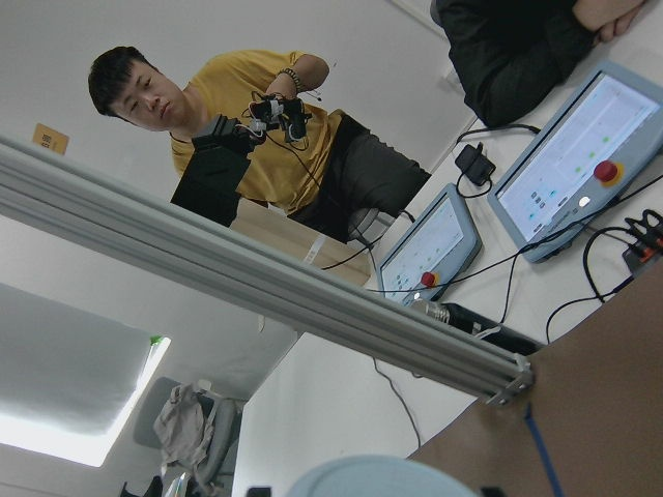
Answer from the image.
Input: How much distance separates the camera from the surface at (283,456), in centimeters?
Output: about 132.1 cm
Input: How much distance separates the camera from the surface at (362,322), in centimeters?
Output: about 49.1 cm
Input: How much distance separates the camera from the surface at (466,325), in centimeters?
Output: about 61.5 cm
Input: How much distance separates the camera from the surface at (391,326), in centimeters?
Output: about 50.2 cm
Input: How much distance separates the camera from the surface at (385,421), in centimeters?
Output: about 97.3 cm
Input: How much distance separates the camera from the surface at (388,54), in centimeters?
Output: about 220.8 cm
